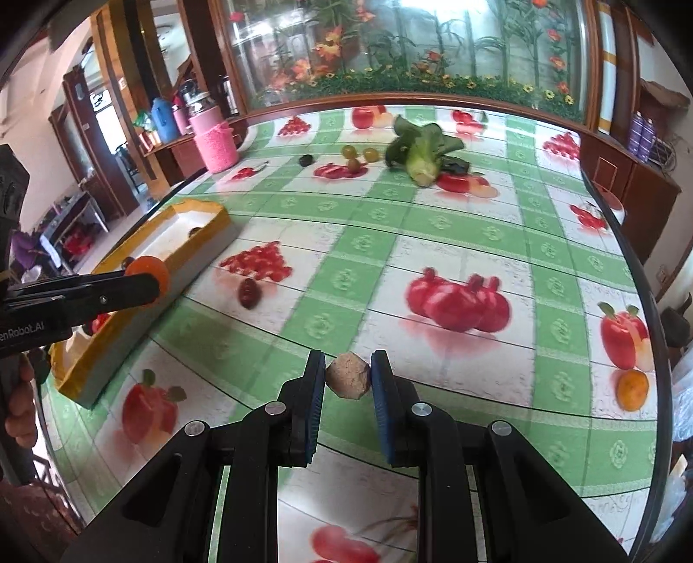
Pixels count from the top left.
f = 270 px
Please compute the straight-line distance between pixel 523,149 and the tan chunk at 348,376. Roughly is fine.

49 centimeters

Based on this photo, what's the distance between pixel 289,184 and pixel 377,237? Roughly is fine.

19 centimeters

Taking pixel 475,321 as the reference, how far behind it is pixel 523,149 in depth? Roughly is fine.

16 centimeters

the depth at pixel 377,237? Roughly is fine.

26 centimeters

Which is the closer of the two, the tan chunk at 348,376 or pixel 474,380?

the tan chunk at 348,376

